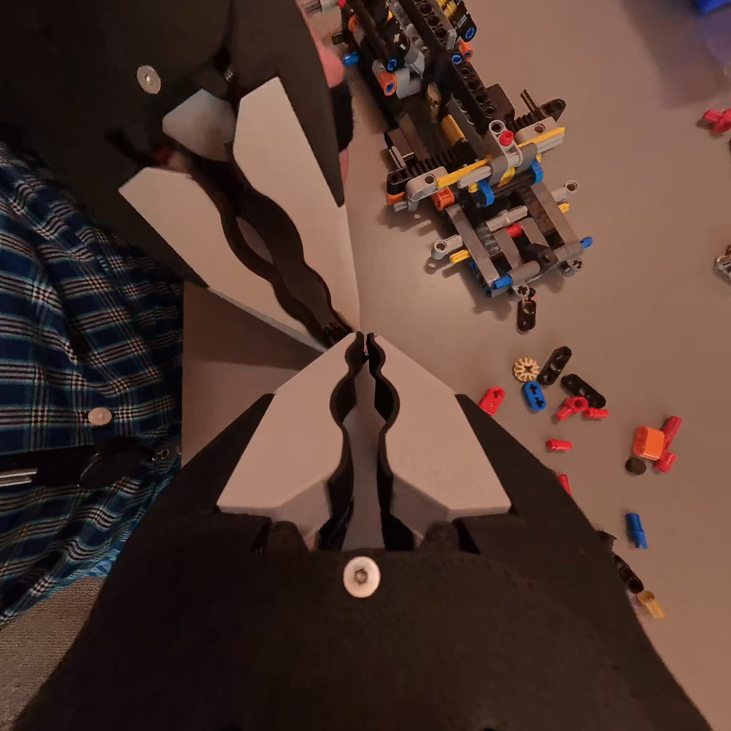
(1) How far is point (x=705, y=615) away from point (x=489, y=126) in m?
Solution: about 0.259 m
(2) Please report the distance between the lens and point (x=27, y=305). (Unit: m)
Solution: about 0.145 m
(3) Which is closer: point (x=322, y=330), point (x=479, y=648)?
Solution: point (x=479, y=648)
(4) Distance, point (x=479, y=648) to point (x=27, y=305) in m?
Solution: about 0.214 m
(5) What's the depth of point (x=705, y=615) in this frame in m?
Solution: about 0.150 m
